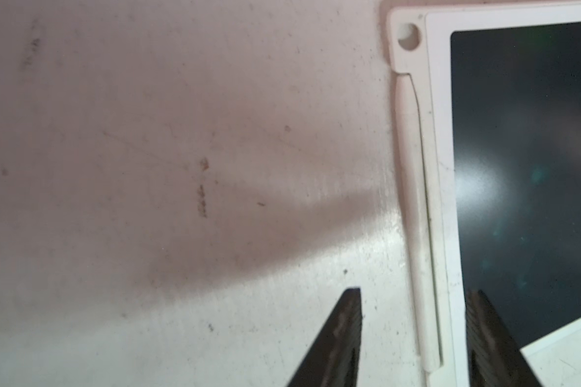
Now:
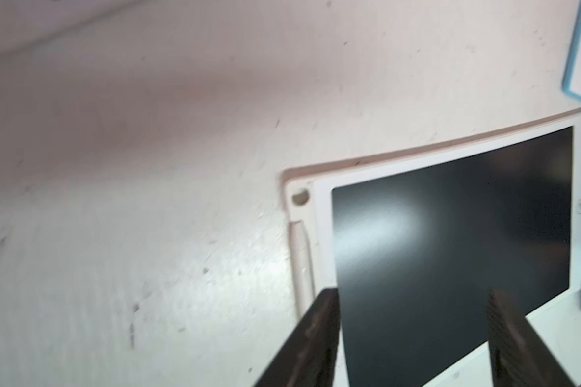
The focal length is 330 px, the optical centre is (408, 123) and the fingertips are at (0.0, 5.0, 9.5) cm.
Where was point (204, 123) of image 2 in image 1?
out of view
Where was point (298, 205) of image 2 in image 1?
[405, 50]
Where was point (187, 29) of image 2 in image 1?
out of view
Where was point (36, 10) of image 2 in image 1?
out of view
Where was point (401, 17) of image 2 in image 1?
out of view
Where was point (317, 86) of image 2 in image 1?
out of view
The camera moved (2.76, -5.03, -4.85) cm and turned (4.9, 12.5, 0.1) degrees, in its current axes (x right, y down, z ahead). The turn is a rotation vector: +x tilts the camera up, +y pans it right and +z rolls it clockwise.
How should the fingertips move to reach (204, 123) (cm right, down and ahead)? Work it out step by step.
Same point in image 1: out of view, so can't triangulate
Depth by eye ≈ 13.7 cm
Right of the camera = (x − centre x) × depth ÷ focal length = (204 − 408) × 13.7 ÷ 330 = -8.5 cm
Down from the camera = (y − centre y) × depth ÷ focal length = (123 − 123) × 13.7 ÷ 330 = 0.0 cm
Offset = (right, down, depth) − fingertips = (-8.5, 0.0, 13.7) − (0.0, 5.0, 9.5) = (-8.5, -5.0, 4.2) cm
Would the fingertips close on that exact spot? no
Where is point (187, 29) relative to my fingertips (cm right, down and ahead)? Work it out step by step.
Same point in image 1: out of view, so can't triangulate
Depth by eye ≈ 13.0 cm
Right of the camera ≈ -8.7 cm
Down from the camera ≈ -3.5 cm
Offset = (right, down, depth) − fingertips = (-8.7, -3.5, 13.0) − (0.0, 5.0, 9.5) = (-8.7, -8.5, 3.5) cm
Would the fingertips close on that exact spot? no
